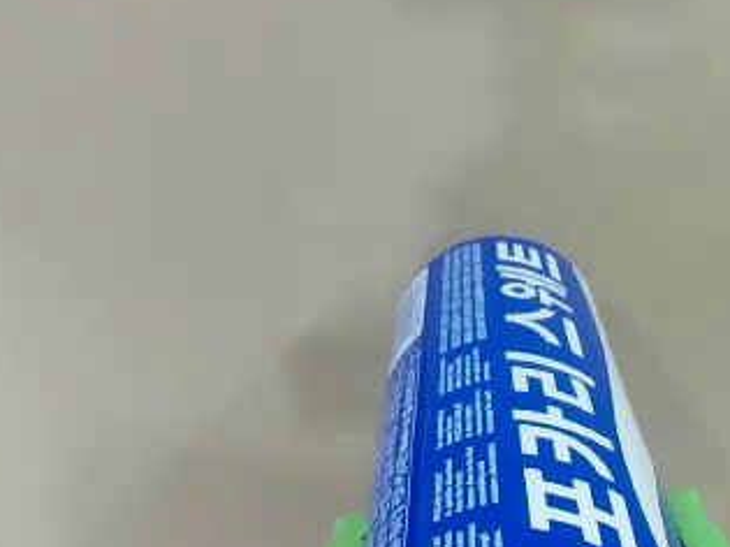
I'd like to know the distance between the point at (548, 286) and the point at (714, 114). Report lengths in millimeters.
95 millimeters.
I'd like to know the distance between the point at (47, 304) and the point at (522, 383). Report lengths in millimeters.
177 millimeters.
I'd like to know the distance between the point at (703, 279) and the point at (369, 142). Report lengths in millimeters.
106 millimeters.
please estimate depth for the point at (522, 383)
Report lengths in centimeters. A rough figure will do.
13 centimeters.
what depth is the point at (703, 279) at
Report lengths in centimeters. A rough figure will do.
23 centimeters.
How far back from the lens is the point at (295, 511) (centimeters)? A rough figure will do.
26 centimeters.
